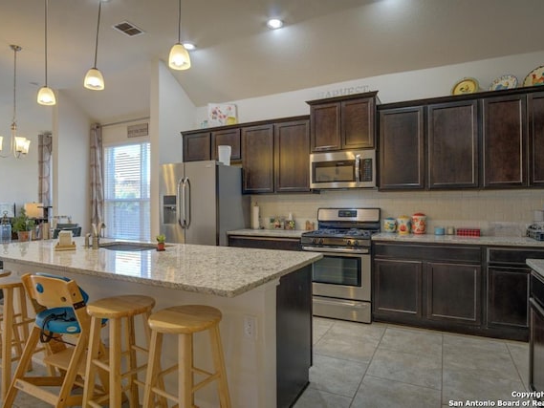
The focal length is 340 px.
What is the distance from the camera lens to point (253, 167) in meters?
4.64

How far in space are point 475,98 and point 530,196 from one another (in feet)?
3.82

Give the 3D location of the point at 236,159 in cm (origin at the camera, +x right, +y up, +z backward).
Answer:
(-50, 63, -476)

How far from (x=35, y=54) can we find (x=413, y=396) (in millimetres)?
5811

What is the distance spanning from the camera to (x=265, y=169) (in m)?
4.57

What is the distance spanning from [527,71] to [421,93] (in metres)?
1.00

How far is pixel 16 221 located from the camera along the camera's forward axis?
352 cm

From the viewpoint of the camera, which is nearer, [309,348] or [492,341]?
[309,348]

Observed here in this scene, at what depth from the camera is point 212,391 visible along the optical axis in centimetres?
197

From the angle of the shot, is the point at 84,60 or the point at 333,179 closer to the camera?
the point at 333,179

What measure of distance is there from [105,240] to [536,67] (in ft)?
15.1

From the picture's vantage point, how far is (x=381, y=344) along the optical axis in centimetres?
307

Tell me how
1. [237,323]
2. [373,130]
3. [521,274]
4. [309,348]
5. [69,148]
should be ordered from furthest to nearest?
[69,148] → [373,130] → [521,274] → [309,348] → [237,323]

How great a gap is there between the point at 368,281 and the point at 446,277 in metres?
0.72

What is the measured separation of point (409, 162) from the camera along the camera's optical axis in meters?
3.72

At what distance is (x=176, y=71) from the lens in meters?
4.90

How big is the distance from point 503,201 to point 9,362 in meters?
4.54

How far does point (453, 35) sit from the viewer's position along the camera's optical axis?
356 centimetres

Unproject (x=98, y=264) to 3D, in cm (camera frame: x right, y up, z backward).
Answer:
(-103, -36, -201)

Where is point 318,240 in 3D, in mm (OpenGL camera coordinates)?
(522, -405, -3823)

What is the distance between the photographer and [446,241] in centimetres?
330

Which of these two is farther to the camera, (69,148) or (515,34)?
(69,148)

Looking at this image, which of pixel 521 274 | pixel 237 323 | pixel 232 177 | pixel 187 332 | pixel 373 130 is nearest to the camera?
pixel 187 332
